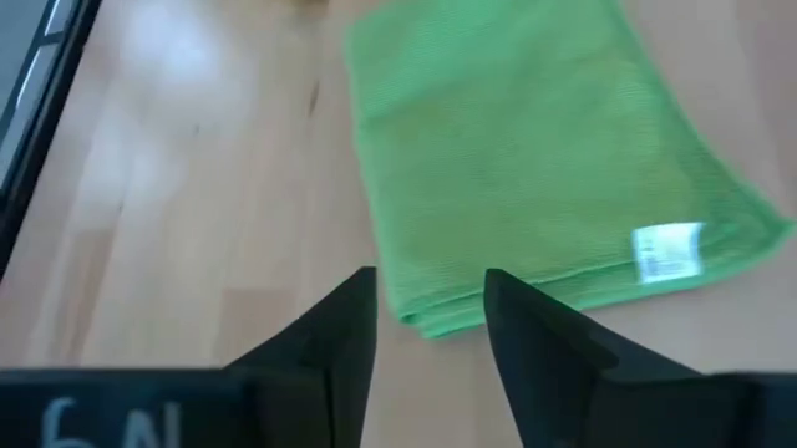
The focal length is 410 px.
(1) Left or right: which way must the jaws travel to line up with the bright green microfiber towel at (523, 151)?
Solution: Right.
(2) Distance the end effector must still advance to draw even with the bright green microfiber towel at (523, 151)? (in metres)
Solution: 0.112 m.
